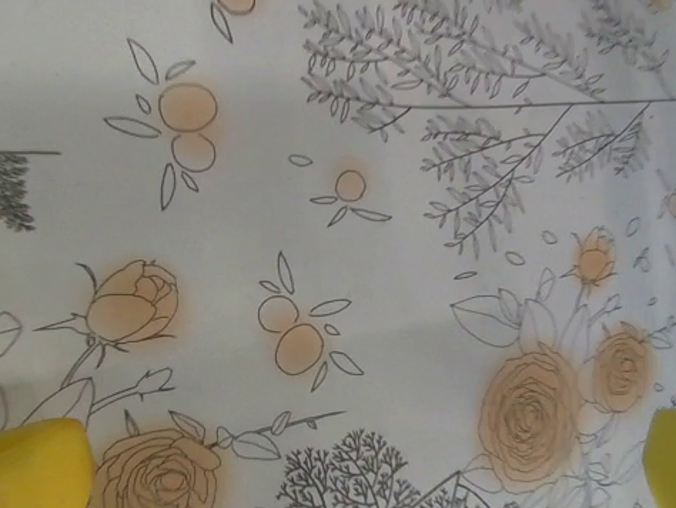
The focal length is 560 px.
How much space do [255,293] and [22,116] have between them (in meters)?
0.060

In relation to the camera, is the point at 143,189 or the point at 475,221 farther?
the point at 475,221

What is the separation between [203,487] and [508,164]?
0.118m

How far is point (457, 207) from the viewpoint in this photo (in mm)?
154

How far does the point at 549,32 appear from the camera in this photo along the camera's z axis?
171mm

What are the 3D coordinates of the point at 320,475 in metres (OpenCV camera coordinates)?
(-0.004, 0.054, 0.136)

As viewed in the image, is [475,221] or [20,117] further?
[475,221]

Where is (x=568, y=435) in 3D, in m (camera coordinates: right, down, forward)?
(0.071, 0.056, 0.171)

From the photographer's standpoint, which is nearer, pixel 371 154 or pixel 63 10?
pixel 63 10

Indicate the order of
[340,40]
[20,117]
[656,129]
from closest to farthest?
[20,117] → [340,40] → [656,129]

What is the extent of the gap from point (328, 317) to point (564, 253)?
82 millimetres

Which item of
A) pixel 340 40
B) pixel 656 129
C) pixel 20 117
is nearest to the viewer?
pixel 20 117

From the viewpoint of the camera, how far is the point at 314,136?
0.137 metres

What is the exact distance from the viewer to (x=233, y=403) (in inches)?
5.01

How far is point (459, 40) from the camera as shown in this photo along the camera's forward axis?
156 millimetres

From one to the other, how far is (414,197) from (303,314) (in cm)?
4.4

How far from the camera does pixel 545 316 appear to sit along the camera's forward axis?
0.167m

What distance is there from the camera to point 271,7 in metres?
0.133

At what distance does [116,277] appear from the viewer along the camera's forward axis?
117 mm

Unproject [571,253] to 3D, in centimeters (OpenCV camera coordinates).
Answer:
(7.4, 0.0, 17.3)

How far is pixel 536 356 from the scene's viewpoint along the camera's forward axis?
0.166m

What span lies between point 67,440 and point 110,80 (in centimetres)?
7.2
